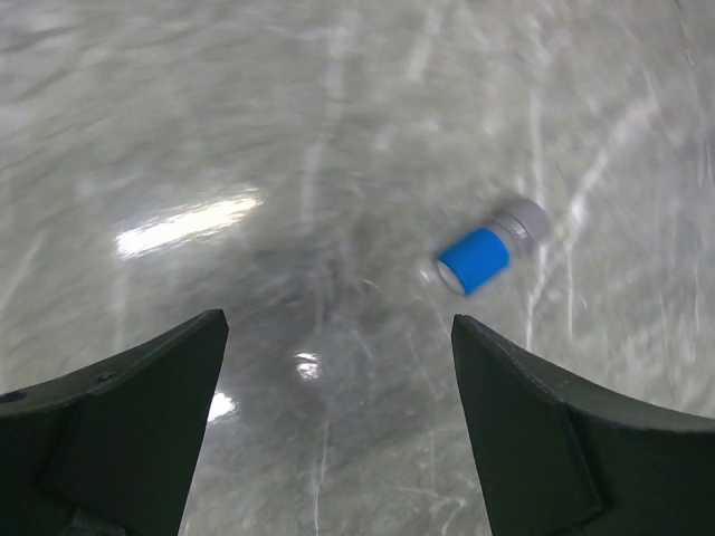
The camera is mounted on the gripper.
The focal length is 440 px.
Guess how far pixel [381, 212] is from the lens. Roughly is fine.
24 cm

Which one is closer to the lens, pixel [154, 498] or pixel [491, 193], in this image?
Pixel [154, 498]

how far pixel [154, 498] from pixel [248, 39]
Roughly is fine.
21 cm

